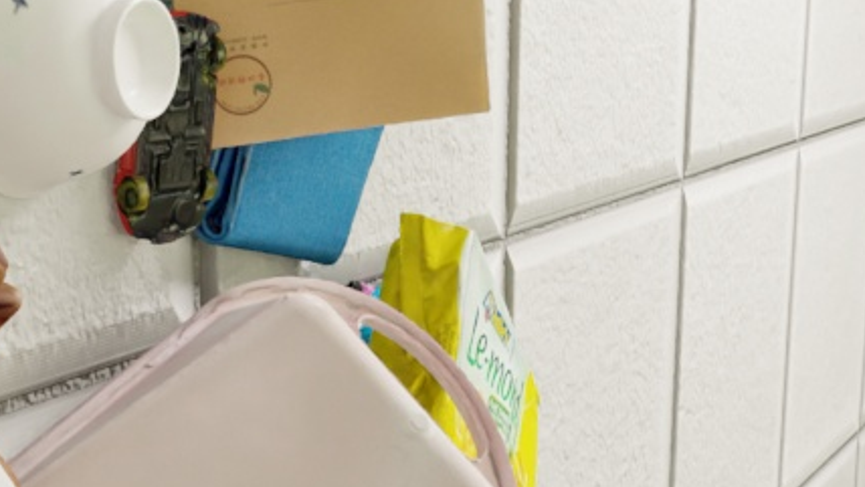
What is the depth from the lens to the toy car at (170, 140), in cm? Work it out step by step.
Edges: (200, 15), (150, 242)
Real span across the line of sight: about 10.6 cm
Span in the image = sqrt((200 - 150)^2 + (242 - 15)^2) = 232 px
Focal length: about 1850 px
Distance from the camera = focal length * real span / span in the image = 1850 * 10.6 / 232 = 84.5 cm
